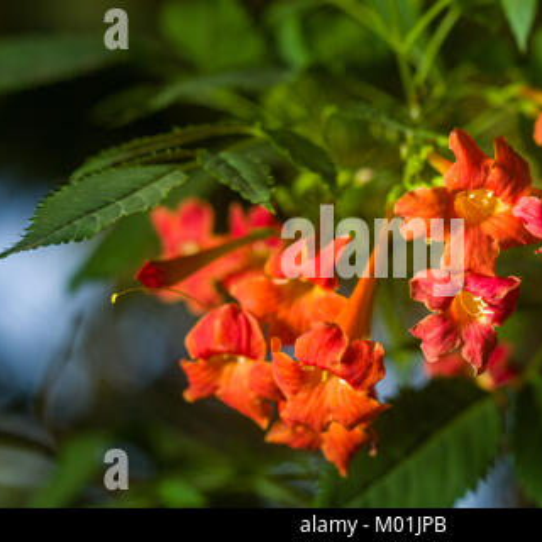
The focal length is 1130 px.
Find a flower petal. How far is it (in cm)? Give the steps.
Position in the image: (226, 334)
Endpoints: (187, 336), (261, 334)
Apparent span = √((261 - 187)² + (336 - 334)²) = 74 px
True span ≈ 1.8 cm
Depth = focal length · true span / apparent span = 1130 · 1.8 / 74 = 27.5 cm
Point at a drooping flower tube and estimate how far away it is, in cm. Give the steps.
Position in the image: (332, 381)
Endpoints: (314, 446), (375, 249)
Apparent span = √((375 - 314)² + (446 - 249)²) = 206 px
True span ≈ 4.8 cm
Depth = focal length · true span / apparent span = 1130 · 4.8 / 206 = 26.3 cm
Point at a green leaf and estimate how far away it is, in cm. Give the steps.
Position in the image: (422, 451)
Endpoints: (320, 505), (495, 405)
Apparent span = √((495 - 320)² + (505 - 405)²) = 202 px
True span ≈ 5.6 cm
Depth = focal length · true span / apparent span = 1130 · 5.6 / 202 = 31.3 cm
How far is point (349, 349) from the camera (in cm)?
25.9
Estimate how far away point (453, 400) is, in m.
0.33
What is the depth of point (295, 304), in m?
0.28
